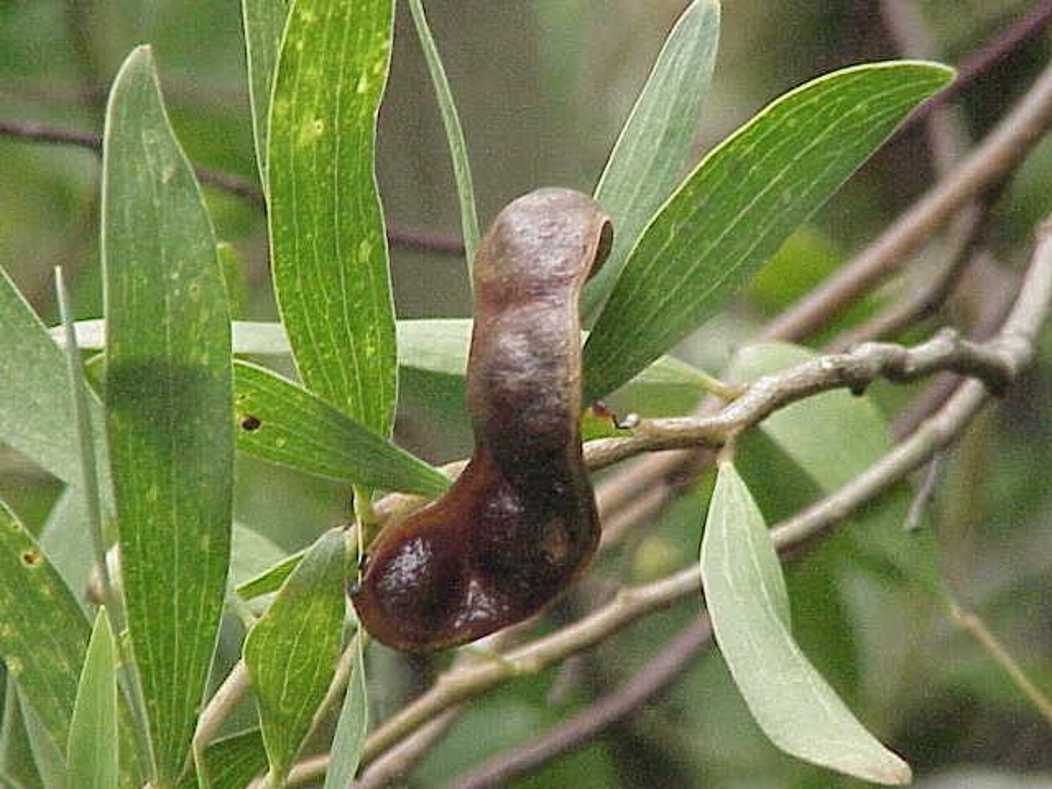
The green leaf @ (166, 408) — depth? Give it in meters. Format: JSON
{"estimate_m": 0.285}
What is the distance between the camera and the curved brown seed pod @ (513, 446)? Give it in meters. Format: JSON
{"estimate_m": 0.283}
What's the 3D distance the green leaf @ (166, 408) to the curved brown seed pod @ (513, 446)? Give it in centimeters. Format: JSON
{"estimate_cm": 4.2}
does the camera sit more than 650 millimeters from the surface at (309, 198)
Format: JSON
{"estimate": false}
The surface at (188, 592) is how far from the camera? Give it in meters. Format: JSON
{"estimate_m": 0.295}
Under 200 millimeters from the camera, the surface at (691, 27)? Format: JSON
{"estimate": false}
